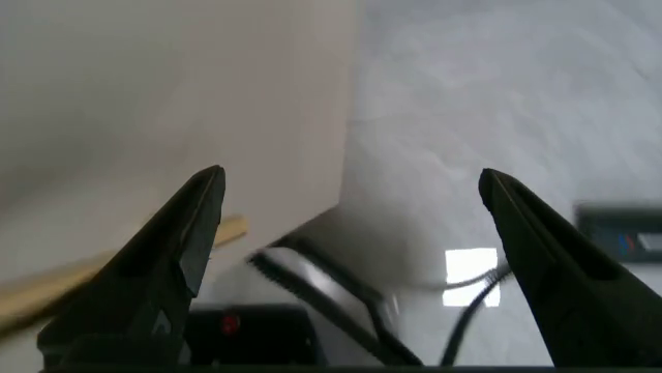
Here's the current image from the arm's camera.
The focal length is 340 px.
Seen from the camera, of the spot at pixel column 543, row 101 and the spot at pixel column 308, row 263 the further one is the spot at pixel column 543, row 101.
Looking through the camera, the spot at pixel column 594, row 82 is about 63.8 centimeters away.
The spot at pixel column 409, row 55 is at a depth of 70.3 centimeters.
